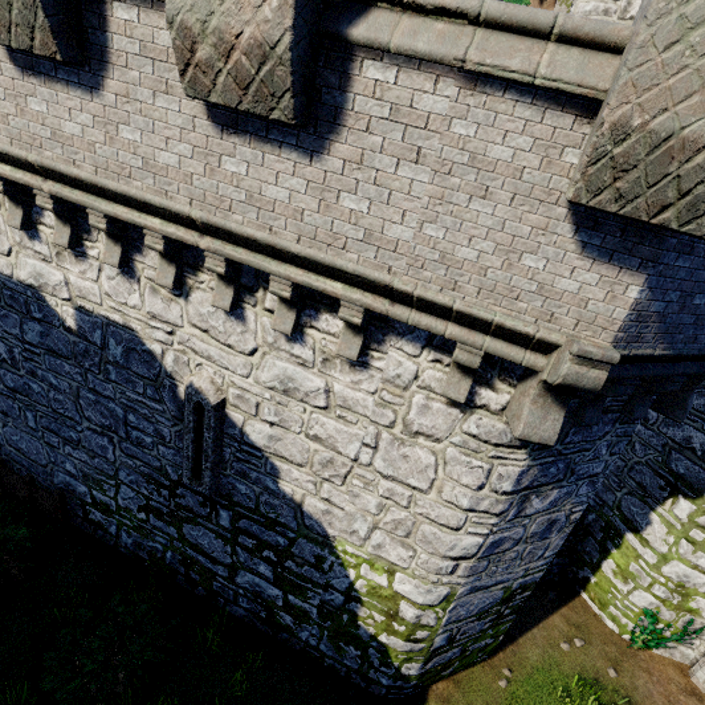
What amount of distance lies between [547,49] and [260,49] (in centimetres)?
251

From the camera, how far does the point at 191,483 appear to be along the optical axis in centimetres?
810

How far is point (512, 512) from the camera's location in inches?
245

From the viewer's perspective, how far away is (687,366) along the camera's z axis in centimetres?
527

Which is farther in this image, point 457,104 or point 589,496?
point 589,496

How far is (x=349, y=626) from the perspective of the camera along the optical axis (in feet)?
26.5

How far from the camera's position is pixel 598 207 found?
338 centimetres

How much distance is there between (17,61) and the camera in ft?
18.6

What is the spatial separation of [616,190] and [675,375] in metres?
3.30

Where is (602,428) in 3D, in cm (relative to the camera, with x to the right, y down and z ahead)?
(368, 112, 599)

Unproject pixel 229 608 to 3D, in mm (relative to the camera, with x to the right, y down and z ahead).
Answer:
(-2663, 5639, 9442)

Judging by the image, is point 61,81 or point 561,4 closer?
point 61,81

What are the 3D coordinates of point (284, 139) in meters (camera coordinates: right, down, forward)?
(-0.72, -2.28, 4.64)

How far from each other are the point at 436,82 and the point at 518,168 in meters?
1.09

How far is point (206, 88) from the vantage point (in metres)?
4.44

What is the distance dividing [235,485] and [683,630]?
11228mm

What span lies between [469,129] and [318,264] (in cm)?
212

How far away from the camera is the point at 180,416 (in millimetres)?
7729

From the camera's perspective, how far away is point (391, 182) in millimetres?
4345

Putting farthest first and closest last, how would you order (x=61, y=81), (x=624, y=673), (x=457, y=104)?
(x=624, y=673) → (x=61, y=81) → (x=457, y=104)

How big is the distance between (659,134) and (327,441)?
17.6 ft

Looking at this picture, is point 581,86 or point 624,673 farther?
point 624,673

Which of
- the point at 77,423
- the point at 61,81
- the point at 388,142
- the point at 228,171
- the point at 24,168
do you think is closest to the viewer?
the point at 388,142
